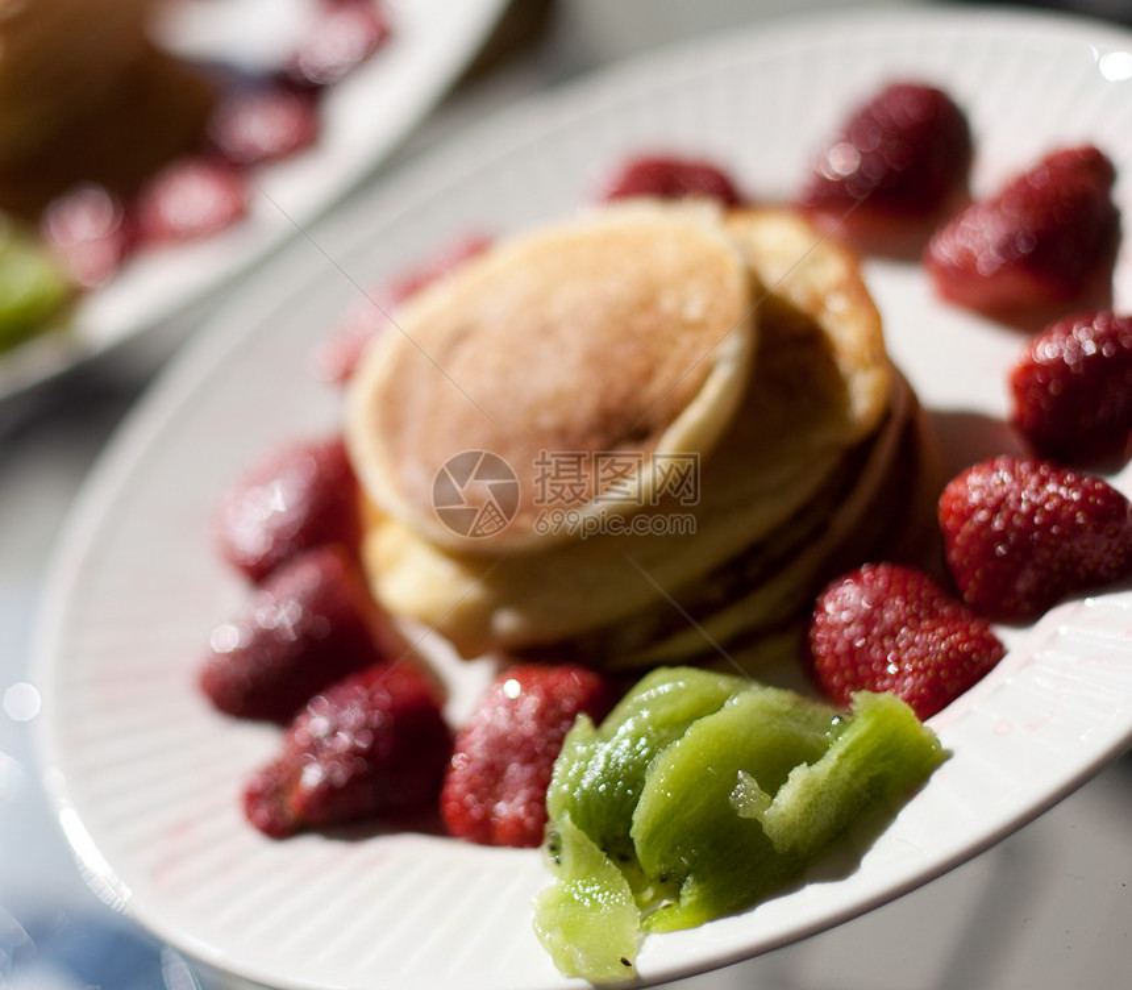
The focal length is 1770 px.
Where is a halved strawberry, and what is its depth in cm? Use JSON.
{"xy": [354, 755], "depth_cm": 27.9}
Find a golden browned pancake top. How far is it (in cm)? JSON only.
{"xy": [557, 371], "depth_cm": 28.5}
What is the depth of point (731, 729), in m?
0.240
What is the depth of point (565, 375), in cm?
28.4
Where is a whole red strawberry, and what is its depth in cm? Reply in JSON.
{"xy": [298, 637], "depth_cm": 30.2}
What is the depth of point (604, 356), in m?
0.283
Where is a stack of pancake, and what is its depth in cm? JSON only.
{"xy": [631, 439], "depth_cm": 27.8}
